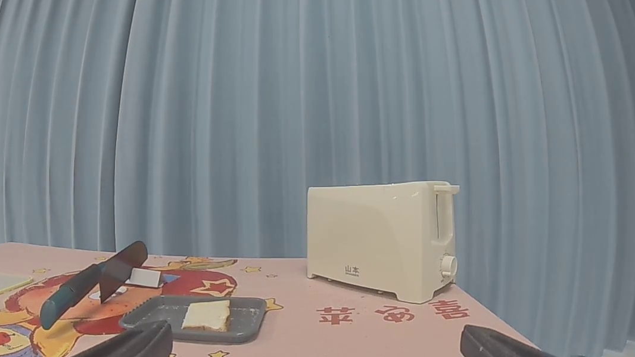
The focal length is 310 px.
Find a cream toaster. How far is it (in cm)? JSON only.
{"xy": [380, 238], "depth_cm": 42.2}
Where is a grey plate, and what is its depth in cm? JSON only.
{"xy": [249, 311], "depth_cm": 36.4}
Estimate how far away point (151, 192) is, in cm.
123.7
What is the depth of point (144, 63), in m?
1.24
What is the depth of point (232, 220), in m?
1.21
